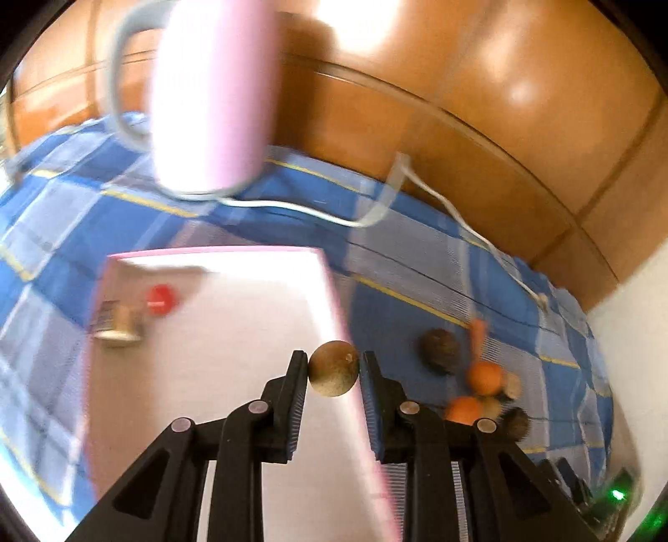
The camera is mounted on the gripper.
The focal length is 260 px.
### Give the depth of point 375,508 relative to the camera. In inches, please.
4.8 inches

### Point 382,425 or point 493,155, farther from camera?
point 493,155

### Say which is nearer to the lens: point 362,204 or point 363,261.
point 363,261

